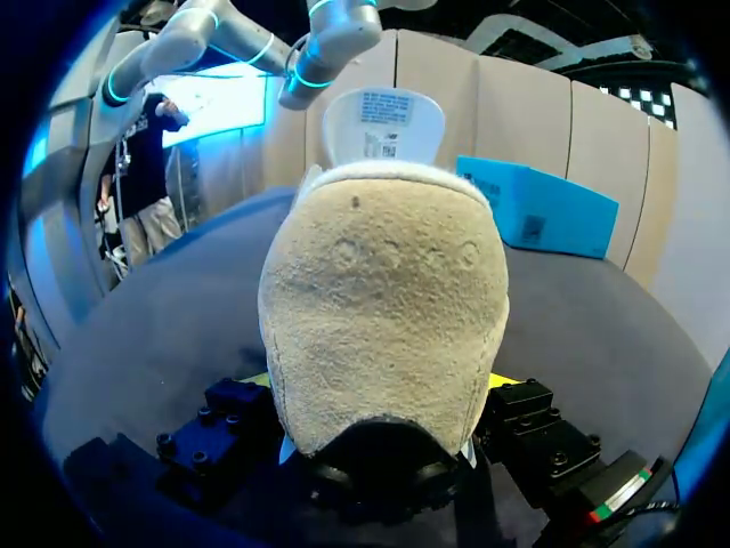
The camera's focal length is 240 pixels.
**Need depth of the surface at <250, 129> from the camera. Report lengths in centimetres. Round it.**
Its depth is about 152 centimetres.

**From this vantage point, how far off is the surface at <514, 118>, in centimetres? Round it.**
Approximately 131 centimetres.

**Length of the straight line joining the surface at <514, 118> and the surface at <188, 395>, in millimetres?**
I'd say 2130 millimetres.

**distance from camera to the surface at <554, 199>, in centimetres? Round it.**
Roughly 32 centimetres.

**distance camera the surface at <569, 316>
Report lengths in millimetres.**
Roughly 202 millimetres.

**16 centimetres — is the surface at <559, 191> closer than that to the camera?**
no

